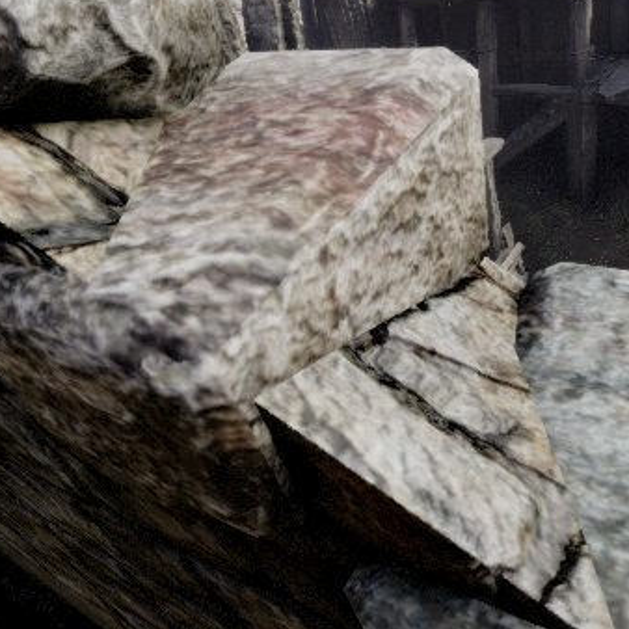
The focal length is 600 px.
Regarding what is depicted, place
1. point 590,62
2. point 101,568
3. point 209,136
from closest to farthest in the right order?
point 209,136, point 101,568, point 590,62

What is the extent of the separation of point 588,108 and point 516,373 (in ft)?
47.3

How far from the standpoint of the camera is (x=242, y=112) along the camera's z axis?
1175mm

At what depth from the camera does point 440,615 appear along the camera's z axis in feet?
2.59

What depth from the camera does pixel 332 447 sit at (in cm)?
77

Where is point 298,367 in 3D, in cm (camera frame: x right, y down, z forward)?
(-2, 8, 85)

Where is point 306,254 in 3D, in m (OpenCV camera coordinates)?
(-0.01, -0.08, 0.83)

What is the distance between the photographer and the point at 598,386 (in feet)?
3.26

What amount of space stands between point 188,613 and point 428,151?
1865 mm

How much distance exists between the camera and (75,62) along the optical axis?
3.40 feet

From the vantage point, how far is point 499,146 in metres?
10.9

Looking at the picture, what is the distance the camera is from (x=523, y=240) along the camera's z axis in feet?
45.8

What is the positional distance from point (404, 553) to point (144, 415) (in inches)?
16.4

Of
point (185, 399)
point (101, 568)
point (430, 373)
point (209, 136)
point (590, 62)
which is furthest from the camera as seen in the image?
point (590, 62)

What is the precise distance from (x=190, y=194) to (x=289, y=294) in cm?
27

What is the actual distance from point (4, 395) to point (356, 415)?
39.9 inches

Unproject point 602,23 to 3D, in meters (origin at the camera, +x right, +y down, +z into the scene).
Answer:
(7.06, -7.07, 14.22)

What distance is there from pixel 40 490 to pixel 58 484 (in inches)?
11.2

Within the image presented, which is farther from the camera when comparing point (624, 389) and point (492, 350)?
point (492, 350)

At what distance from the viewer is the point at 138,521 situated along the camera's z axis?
162cm

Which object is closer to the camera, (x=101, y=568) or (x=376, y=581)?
(x=376, y=581)

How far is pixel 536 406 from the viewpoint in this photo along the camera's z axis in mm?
1003

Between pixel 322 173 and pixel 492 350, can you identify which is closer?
pixel 322 173
